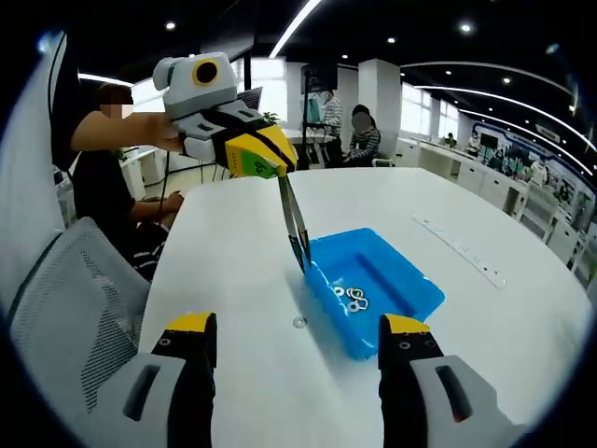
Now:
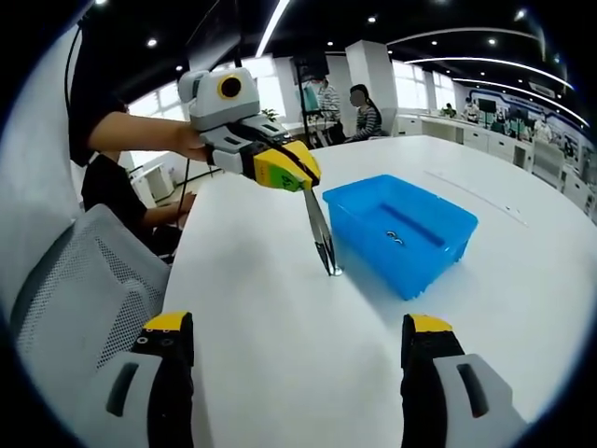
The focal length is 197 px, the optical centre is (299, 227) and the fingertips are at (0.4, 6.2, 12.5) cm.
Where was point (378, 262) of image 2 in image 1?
[338, 324]
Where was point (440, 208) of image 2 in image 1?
[412, 277]
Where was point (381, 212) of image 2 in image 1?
[355, 264]
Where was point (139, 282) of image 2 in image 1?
[120, 297]
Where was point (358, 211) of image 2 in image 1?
[331, 264]
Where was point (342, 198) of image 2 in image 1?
[319, 250]
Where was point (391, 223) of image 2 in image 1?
[362, 279]
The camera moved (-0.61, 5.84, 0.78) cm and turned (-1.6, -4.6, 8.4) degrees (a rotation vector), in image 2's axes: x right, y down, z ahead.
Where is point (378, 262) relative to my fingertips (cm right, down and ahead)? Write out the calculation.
In image 1: (338, 324)
Lens distortion: too large to triangulate
Depth by eye ≈ 18.6 cm
Right of the camera ≈ 7.9 cm
Down from the camera ≈ 3.5 cm
From the fingertips = (right, down, depth) - fingertips = (7.9, 3.5, 18.6) - (0.4, 6.2, 12.5) = (7.5, -2.7, 6.1) cm
Between the fingers? no
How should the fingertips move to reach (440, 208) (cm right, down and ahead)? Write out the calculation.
In image 1: (412, 277)
Lens distortion: too large to triangulate
Depth by eye ≈ 19.8 cm
Right of the camera ≈ 17.5 cm
Down from the camera ≈ -2.4 cm
From the fingertips = (right, down, depth) - fingertips = (17.5, -2.4, 19.8) - (0.4, 6.2, 12.5) = (17.1, -8.6, 7.3) cm
Between the fingers? no
